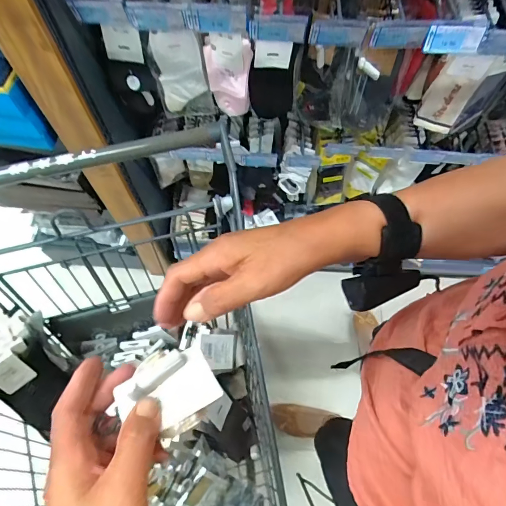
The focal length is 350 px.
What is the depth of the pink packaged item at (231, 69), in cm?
68.5
